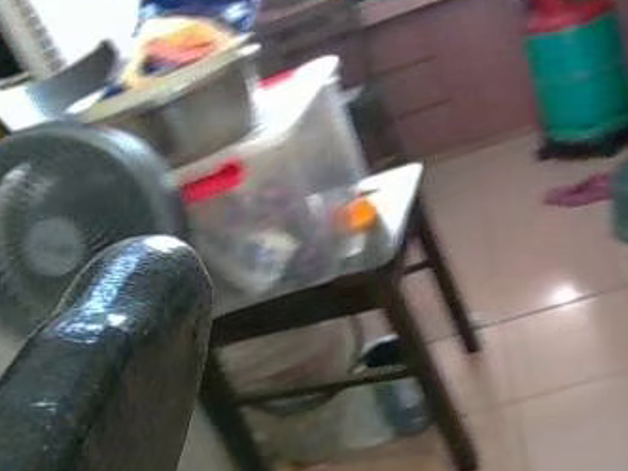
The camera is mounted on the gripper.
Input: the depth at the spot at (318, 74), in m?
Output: 1.283
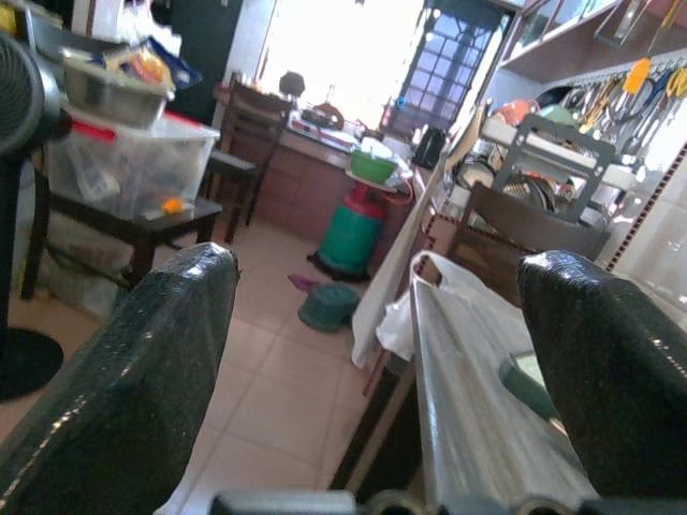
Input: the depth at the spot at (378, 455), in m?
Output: 0.621
